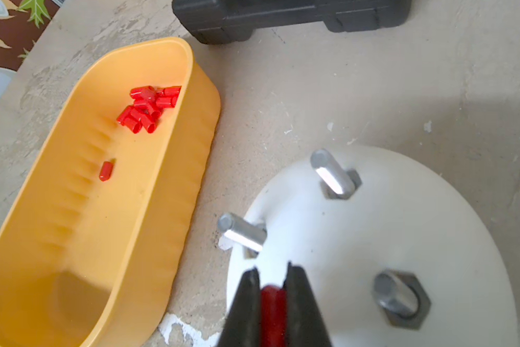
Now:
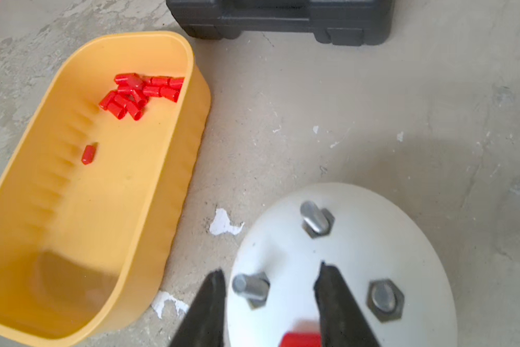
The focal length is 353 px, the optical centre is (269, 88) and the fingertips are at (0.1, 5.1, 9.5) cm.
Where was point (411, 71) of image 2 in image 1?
[437, 50]
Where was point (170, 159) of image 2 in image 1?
[168, 163]
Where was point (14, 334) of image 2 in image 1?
out of view
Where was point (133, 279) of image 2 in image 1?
[128, 294]
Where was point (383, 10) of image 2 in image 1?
out of view
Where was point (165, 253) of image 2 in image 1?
[172, 270]
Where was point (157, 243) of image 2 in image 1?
[161, 259]
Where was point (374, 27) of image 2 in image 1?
[390, 5]
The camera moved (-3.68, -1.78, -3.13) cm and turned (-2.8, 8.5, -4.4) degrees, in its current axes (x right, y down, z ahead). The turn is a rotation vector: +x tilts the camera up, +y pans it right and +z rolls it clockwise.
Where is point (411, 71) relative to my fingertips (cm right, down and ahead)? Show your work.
In image 1: (437, 50)
Lens distortion: small
With the camera's turn undone = (437, 50) rotated by (2.8, -8.5, 4.4) degrees = (380, 46)
Shift in x = 380 - 411 = -31 px
Pixels from centre = 380 - 269 = 111 px
Depth = (focal length * move right - pixels from centre * move ahead) / shift = (353 * (-3.68) - 111 * (-3.13)) / (-31) = (-1299.04 - (-347.43)) / (-31) = -951.61 / (-31) = 30.7 cm
Right of the camera = (x - centre x) * depth / focal length = (411 - 269) * 30.7 / 353 = 12.3 cm
Down from the camera = (y - centre y) * depth / focal length = (71 - 88) * 30.7 / 353 = -1.5 cm
From the fingertips = (right, down, depth) - fingertips = (12.3, -1.5, 30.7) - (0.1, 5.1, 9.5) = (12.2, -6.6, 21.2) cm
Between the fingers? no
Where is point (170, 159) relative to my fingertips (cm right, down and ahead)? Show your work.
In image 1: (168, 163)
Lens distortion: small
With the camera's turn undone = (168, 163) rotated by (2.8, -8.5, 4.4) degrees = (104, 138)
Shift in x = 104 - 170 = -66 px
Pixels from centre = 104 - 269 = -165 px
Depth = (focal length * move right - pixels from centre * move ahead) / shift = (353 * (-3.68) - (-165) * (-3.13)) / (-66) = (-1299.04 - 516.45) / (-66) = -1815.49 / (-66) = 27.5 cm
Right of the camera ≈ -7.8 cm
Down from the camera ≈ 5.1 cm
From the fingertips = (right, down, depth) - fingertips = (-7.8, 5.1, 27.5) - (0.1, 5.1, 9.5) = (-7.9, 0.0, 18.0) cm
Between the fingers? no
